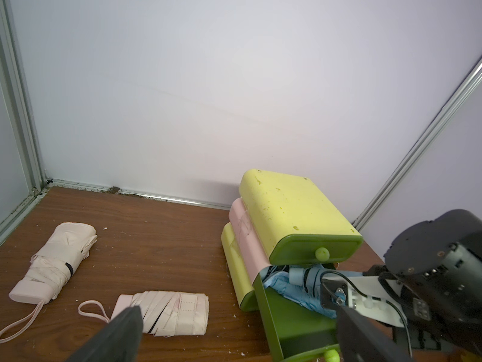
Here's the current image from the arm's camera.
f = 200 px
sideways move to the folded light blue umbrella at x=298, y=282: Right 114 mm.
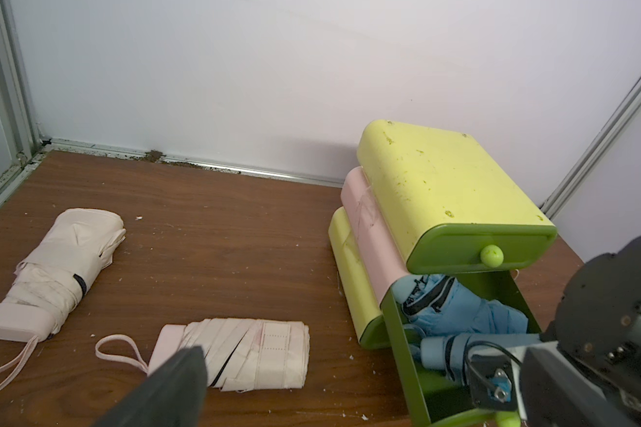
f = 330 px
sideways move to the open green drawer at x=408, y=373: Right 52 mm.
